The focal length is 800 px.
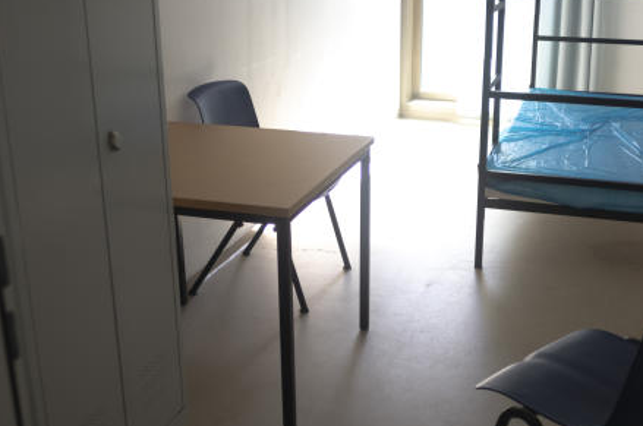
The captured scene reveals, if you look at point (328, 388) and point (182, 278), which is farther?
point (182, 278)

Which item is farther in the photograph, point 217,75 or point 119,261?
point 217,75

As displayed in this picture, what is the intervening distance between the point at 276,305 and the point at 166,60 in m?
1.00

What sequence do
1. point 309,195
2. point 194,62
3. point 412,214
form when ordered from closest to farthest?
point 309,195, point 194,62, point 412,214

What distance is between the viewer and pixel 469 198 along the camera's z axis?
426cm

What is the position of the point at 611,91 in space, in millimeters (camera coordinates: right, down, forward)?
(2044, -856, 5451)

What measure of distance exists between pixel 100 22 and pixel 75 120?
21cm

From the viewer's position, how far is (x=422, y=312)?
9.75 ft

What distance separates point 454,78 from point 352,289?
10.6 ft

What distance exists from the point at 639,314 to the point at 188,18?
2058 millimetres

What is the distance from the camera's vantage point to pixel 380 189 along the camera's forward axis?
443cm

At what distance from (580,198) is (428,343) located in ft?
2.79

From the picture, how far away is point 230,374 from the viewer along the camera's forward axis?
260 centimetres

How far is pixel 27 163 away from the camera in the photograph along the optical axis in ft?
4.94

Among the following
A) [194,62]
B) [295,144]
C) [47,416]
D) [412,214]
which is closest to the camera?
[47,416]

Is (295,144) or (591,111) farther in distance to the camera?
(591,111)

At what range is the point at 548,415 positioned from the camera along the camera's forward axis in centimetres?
152

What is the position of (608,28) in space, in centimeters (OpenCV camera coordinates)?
(192, -123, 517)

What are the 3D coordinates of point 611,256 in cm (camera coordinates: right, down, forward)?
(129, 20, 345)

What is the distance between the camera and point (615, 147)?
3.39 meters

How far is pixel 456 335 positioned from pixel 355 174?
196 centimetres

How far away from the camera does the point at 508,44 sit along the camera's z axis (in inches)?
215

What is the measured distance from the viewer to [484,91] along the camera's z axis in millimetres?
3276
